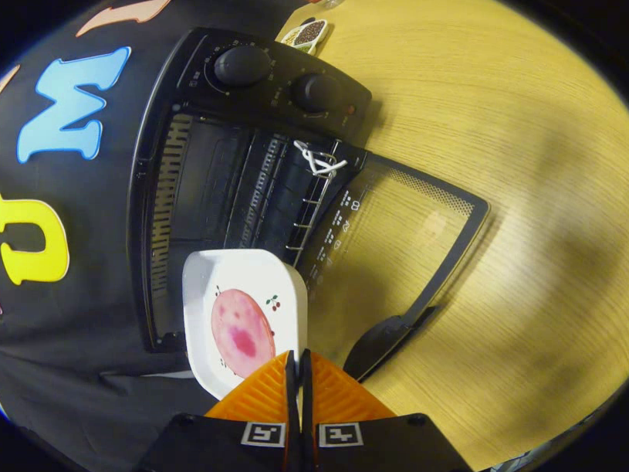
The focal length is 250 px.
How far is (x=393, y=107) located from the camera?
0.651 feet

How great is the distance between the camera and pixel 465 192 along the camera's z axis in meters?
0.126

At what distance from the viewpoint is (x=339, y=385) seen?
9.4 cm

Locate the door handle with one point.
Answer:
(383, 344)

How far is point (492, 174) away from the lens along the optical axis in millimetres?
135

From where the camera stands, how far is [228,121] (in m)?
0.153

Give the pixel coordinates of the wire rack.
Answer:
(310, 208)

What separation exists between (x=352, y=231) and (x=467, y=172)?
0.121m

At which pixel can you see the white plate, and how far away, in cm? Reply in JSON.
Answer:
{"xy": [245, 279], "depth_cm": 18.1}

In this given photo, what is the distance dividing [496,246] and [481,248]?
0.012 metres

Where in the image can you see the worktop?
(522, 162)

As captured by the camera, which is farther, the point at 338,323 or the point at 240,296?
the point at 338,323

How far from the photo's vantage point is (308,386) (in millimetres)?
92

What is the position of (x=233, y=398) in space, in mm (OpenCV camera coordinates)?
(-34, 78, 79)

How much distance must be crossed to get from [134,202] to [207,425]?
0.159m

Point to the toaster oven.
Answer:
(237, 193)

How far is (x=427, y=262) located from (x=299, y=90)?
0.568 ft

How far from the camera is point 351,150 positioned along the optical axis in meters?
0.192

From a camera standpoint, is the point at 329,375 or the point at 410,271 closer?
the point at 329,375

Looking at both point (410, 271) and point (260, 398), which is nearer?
point (260, 398)

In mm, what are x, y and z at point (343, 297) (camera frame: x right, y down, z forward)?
(29, 67, 233)

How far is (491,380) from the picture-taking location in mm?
112
